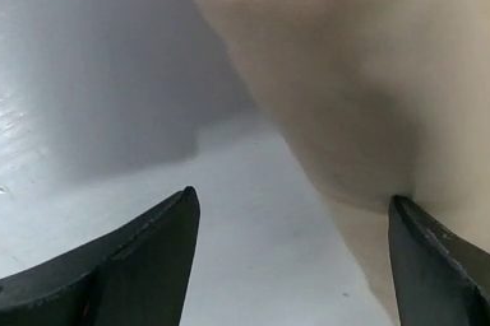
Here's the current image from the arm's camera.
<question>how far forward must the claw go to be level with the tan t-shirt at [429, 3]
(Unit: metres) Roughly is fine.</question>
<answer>Around 0.03 m</answer>
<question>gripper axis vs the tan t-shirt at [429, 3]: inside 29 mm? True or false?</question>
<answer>False</answer>
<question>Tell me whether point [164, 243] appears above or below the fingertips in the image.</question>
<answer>Below</answer>
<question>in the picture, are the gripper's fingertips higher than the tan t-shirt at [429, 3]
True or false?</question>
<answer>False</answer>
